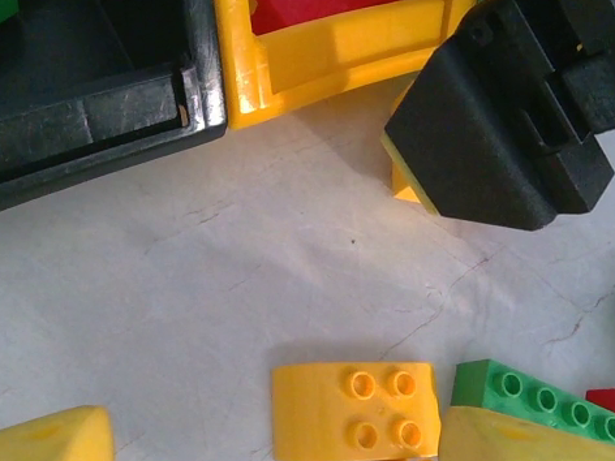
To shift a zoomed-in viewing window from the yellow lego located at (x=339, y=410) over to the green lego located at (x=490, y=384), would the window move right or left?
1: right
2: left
1
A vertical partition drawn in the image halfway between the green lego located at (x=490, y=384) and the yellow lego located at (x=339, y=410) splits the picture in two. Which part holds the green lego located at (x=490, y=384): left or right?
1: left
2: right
2
